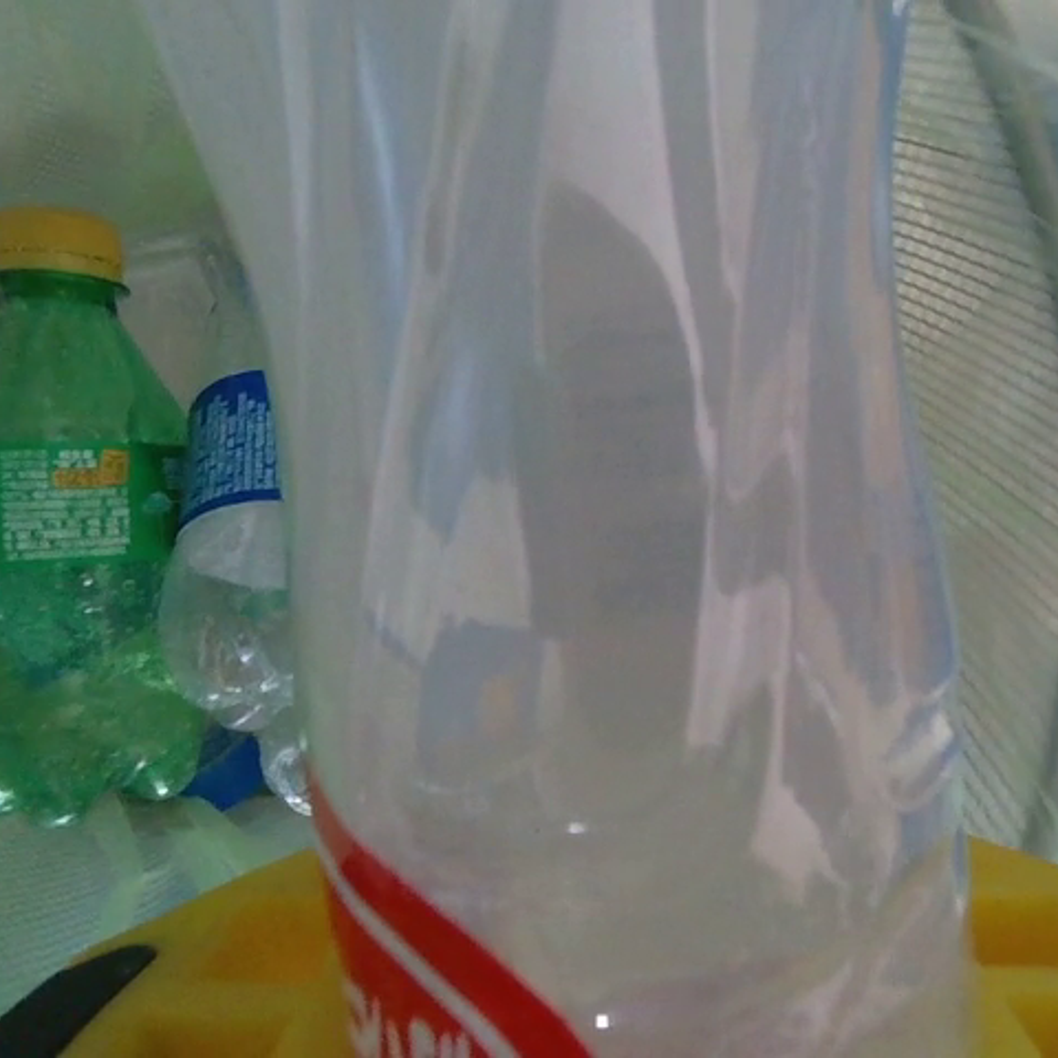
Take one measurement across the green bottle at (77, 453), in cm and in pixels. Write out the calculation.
True span ≈ 16.1 cm
Edges: (77, 212), (77, 816)
Span in the image = 816 - 212 = 604 px
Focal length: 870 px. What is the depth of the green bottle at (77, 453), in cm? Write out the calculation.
Distance = focal length · true span / span in the image = 870 · 16.1 / 604 = 23.2 cm
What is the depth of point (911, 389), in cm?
20.3
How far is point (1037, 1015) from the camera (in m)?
0.057
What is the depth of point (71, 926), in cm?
21.0
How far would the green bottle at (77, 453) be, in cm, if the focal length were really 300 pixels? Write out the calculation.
Distance = focal length · true span / span in the image = 300 · 16.1 / 604 = 8.0 cm
